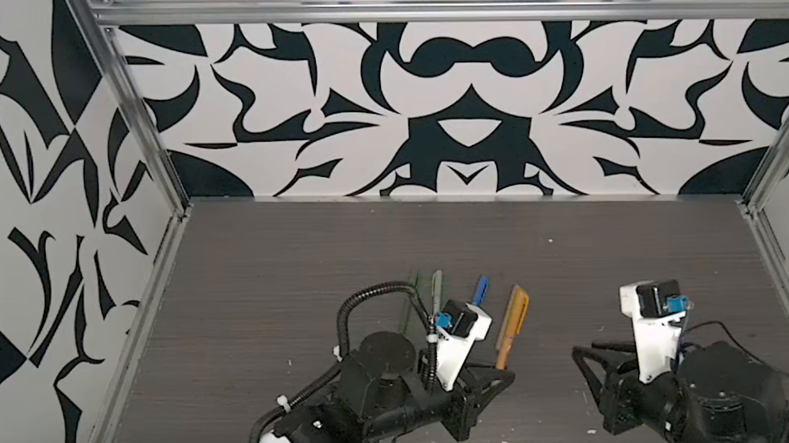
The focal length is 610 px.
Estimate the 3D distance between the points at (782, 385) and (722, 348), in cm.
4.9
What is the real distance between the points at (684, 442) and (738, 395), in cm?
9.8
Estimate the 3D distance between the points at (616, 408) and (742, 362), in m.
0.14
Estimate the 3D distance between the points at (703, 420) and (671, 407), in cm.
6.2
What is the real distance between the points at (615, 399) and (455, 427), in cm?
18.8
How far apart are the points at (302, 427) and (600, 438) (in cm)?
51.4
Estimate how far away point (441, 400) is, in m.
0.66
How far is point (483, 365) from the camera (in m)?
0.72
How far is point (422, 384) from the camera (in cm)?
65.9
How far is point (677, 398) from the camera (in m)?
0.54
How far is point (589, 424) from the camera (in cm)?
94.6
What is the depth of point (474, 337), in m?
0.66
